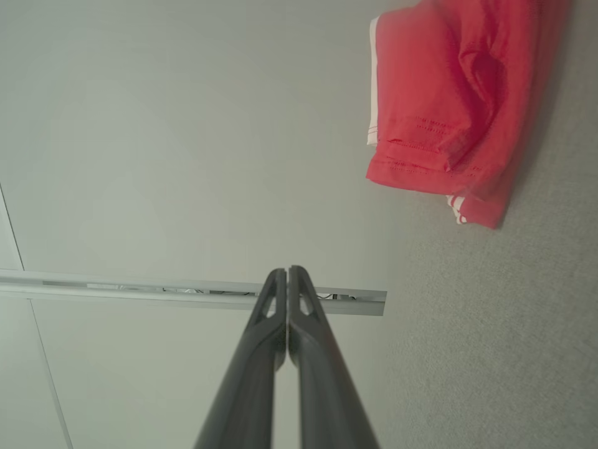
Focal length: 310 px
What's the camera's distance to the point at (155, 358)? Give it in cm. Tell me briefly.
Answer:
The camera is 80.9 cm from the point at (155, 358).
The point at (516, 238) or the point at (402, 170), which one's closer? Tell me briefly.
Answer:
I'd say the point at (516, 238).
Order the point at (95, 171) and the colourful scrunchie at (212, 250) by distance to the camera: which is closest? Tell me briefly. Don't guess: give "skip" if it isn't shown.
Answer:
skip
I'd like the distance from the camera to the garment at (448, 106). Give it in cm. Tell me briefly. Don't guess: give "skip" if it isn't shown.
Answer:
22.6 cm from the camera.
